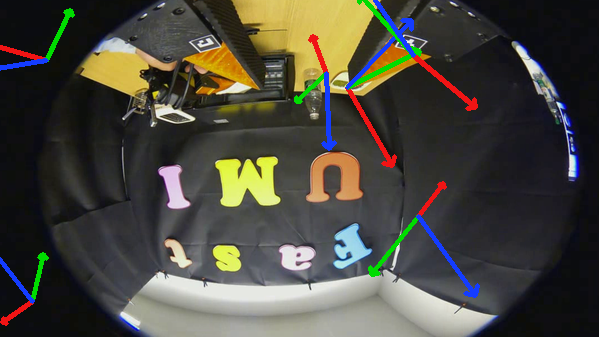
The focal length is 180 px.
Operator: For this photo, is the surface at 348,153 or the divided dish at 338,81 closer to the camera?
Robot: The divided dish at 338,81.
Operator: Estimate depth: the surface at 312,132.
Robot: 34.9 in.
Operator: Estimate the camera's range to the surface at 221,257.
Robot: 38.1 in.
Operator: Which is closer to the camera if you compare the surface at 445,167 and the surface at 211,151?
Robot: The surface at 445,167.
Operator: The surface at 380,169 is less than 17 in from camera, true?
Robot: Nope.
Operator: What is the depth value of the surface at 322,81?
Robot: 24.9 in.
